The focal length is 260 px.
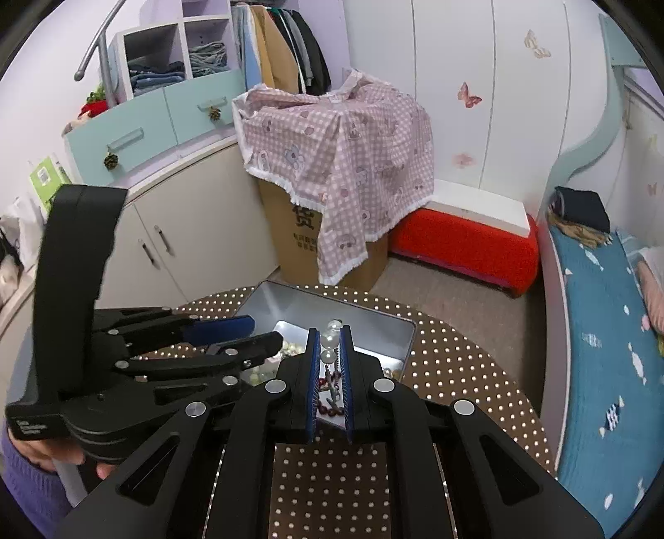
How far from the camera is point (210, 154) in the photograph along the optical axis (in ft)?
2.551

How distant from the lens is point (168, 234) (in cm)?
73.1

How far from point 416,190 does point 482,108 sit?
583 mm

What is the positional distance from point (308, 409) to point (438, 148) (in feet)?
4.678

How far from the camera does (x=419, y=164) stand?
103.0cm

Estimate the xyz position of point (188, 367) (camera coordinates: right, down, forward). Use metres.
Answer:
(-0.064, 0.042, 0.101)

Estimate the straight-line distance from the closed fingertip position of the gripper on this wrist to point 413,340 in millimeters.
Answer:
73

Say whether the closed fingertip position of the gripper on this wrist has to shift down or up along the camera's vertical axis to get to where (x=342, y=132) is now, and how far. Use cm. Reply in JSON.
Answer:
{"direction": "up", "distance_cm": 43.4}

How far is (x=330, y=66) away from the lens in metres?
1.027

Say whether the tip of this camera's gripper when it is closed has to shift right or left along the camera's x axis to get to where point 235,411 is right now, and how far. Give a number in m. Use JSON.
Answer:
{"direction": "left", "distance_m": 0.028}

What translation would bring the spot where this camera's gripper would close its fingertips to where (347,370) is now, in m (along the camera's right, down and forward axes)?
(0.006, -0.002, -0.041)

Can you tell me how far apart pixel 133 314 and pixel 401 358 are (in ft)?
0.736

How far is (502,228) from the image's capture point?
0.937 metres

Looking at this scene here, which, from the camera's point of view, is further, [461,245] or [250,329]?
[461,245]

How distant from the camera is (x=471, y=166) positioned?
1110 mm

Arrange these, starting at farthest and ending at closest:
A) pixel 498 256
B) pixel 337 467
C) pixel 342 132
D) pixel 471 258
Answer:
pixel 471 258 → pixel 498 256 → pixel 342 132 → pixel 337 467

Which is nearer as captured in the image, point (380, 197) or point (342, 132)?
point (342, 132)

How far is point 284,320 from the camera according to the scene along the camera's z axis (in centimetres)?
27.1

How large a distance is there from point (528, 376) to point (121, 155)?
67.74 inches

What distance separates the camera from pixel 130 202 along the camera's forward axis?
0.579m

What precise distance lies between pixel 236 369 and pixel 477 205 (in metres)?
1.227

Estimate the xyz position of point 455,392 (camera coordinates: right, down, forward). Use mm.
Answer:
(118, 106, 197)

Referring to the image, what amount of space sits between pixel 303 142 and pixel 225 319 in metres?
0.683

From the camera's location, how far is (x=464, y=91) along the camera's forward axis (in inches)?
34.15

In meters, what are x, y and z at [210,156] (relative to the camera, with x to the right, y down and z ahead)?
(-0.411, -0.423, 0.770)

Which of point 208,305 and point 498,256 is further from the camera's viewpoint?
point 498,256

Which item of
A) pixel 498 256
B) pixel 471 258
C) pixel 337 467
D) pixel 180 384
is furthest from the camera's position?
pixel 471 258
